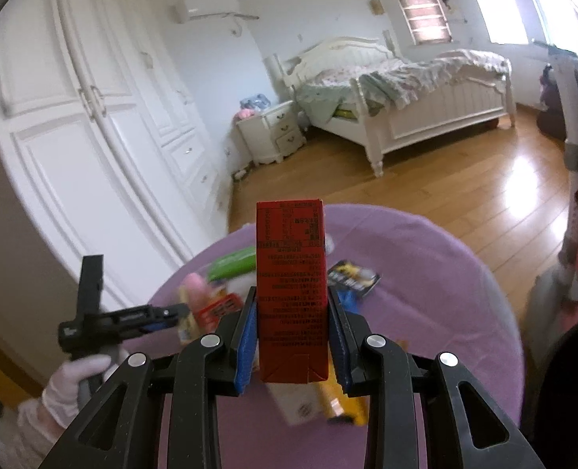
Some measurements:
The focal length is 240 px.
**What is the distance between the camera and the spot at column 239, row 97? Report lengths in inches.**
106.2 inches

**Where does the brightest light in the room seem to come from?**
It seems to come from the windows at the top right.

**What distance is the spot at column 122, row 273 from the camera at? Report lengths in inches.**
22.0 inches

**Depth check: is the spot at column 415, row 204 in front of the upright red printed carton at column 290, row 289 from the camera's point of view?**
no

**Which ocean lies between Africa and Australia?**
The Indian Ocean lies between Africa and Australia.

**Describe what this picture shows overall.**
A black gripper is holding a red printed package above a cluttered table with a purple surface. Behind it is a bedroom with a white bed, a small white cabinet and tall white cupboard doors, all on a shiny wooden floor. At the left edge, a hand is next to another black device.

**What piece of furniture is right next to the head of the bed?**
A small white cabinet

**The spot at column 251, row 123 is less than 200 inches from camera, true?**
yes

